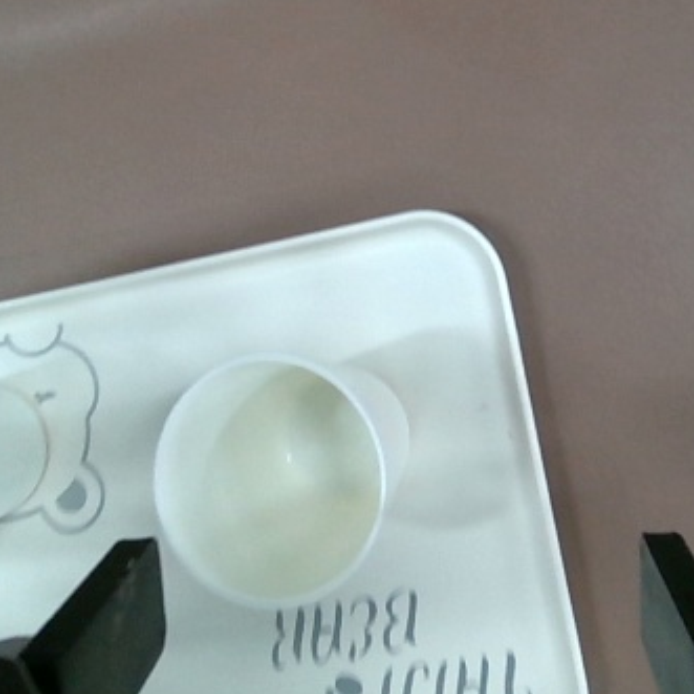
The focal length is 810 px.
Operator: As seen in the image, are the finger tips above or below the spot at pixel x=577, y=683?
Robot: above
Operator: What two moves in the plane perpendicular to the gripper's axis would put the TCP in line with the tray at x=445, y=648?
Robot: right: 0.3 inches, down: 4.3 inches
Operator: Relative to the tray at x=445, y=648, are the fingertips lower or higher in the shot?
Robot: higher
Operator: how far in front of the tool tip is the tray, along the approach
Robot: 5.4 inches
